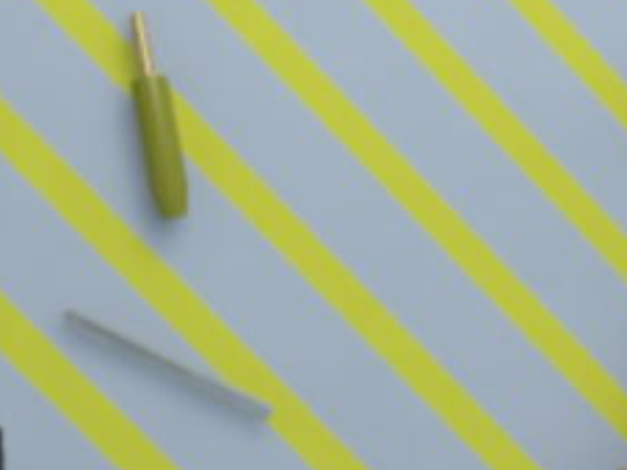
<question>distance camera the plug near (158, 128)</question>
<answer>Measured from the camera, the plug near (158, 128) is 0.242m away.</answer>
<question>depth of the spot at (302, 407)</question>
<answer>The spot at (302, 407) has a depth from the camera of 0.259m.</answer>
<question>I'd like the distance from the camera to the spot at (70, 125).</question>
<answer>The camera's distance to the spot at (70, 125) comes out to 0.247m.</answer>
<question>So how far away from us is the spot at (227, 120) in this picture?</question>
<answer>The distance between the lens and the spot at (227, 120) is 0.256m.</answer>
